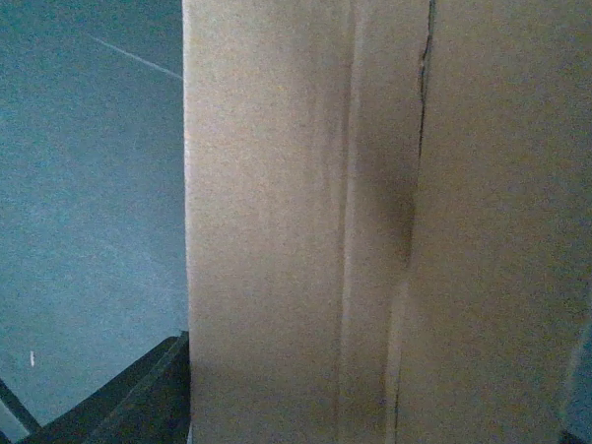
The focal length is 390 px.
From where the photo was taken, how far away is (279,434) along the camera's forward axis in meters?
0.085

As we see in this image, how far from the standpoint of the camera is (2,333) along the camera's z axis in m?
0.159

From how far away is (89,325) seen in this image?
0.165 meters

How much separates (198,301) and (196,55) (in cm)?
4.9

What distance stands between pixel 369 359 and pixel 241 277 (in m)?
0.032

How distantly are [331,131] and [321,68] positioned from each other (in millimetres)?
12

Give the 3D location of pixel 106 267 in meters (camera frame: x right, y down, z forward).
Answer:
(-0.081, 0.019, 0.163)

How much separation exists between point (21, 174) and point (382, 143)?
147 millimetres

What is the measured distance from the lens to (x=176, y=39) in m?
0.154

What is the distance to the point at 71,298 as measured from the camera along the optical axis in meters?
0.162

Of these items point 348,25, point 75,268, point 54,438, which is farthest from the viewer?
point 75,268

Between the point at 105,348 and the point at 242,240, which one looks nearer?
the point at 242,240

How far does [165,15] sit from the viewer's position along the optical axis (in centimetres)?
15.1

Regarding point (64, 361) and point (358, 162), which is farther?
point (64, 361)

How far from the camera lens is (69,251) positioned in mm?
159

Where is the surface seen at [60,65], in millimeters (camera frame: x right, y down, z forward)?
(-92, -61, 147)

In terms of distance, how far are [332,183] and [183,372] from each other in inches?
2.07

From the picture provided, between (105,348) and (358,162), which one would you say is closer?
(358,162)

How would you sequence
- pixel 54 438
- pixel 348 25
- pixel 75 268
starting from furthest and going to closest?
pixel 75 268 > pixel 348 25 > pixel 54 438

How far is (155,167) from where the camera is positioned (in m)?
0.160

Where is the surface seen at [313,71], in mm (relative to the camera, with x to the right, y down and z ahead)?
(3, -28, 73)

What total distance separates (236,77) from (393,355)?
0.065 meters

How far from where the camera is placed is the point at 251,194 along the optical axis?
0.077 metres
